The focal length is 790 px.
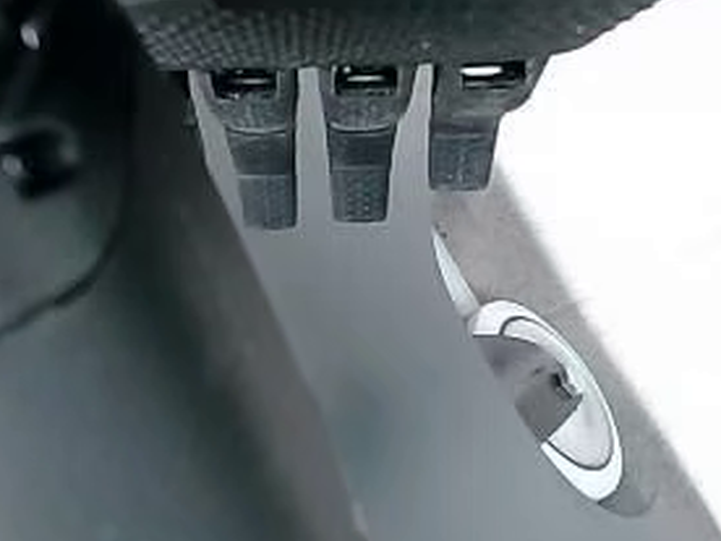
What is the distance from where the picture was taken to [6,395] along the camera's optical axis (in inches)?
2.23

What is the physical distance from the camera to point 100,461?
6.2 centimetres

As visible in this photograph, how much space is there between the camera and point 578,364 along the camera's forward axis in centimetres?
58.4

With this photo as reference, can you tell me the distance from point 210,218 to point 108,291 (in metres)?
0.013

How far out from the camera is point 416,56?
0.085m

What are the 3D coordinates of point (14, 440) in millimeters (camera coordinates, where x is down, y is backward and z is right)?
(13, -58, -27)

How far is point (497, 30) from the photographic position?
7.6 cm

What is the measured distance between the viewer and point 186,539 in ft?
0.227

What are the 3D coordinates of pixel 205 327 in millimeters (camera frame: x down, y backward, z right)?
(5, -66, -14)

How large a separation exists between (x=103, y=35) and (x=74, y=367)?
2.5 centimetres

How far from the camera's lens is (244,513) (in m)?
0.072

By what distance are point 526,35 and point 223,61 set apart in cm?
3.2

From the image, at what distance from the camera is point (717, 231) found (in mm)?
542

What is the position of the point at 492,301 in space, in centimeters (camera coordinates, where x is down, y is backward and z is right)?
(2.5, -60.7, 9.7)

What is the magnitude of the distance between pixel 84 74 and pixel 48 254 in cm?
1.3

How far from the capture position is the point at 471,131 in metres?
0.147
